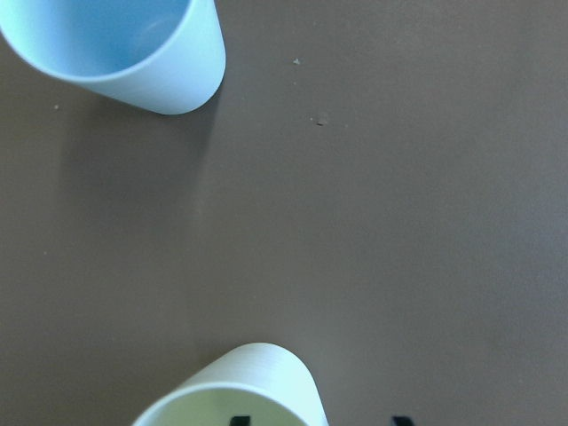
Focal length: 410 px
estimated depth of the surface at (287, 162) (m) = 0.22
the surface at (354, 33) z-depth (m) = 0.22
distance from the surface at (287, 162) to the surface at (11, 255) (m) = 0.16
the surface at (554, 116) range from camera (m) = 0.21
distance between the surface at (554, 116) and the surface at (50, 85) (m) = 0.27
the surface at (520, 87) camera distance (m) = 0.21
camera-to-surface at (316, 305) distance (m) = 0.21
